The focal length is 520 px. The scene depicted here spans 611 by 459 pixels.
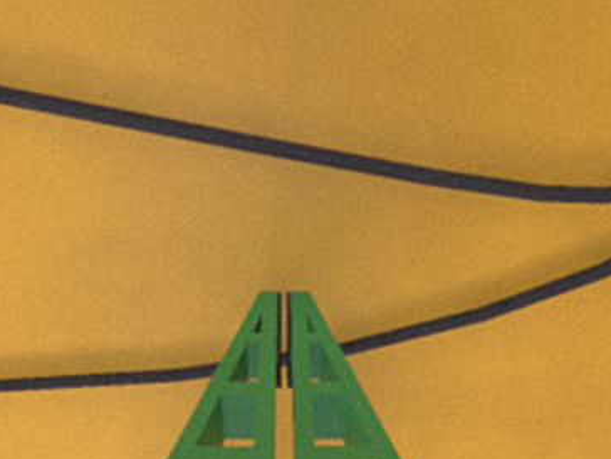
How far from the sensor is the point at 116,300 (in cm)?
13.9

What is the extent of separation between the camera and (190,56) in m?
0.110

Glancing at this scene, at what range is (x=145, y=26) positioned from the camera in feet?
0.352

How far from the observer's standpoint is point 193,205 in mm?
126

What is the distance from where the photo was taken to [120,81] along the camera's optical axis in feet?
0.369

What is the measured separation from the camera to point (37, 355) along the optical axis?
148 millimetres

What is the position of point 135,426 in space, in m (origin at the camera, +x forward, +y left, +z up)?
(0.160, 0.054, -0.062)

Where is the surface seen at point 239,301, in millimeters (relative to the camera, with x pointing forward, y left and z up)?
(138, 18, -19)

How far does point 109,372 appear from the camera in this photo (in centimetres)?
15.0

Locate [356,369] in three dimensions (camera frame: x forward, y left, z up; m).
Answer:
(0.149, -0.014, -0.040)

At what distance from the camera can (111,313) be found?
141mm

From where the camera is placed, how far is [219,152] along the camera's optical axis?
0.120m
